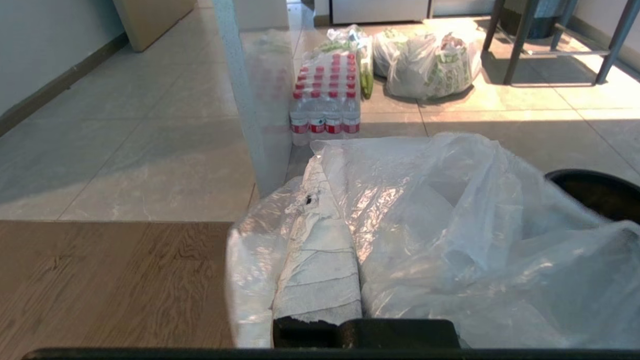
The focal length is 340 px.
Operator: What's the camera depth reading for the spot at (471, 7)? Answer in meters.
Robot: 2.42
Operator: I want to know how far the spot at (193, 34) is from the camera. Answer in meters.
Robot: 2.43
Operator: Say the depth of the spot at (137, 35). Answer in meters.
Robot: 2.12
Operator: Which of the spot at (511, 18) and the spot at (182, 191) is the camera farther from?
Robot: spot at (511, 18)
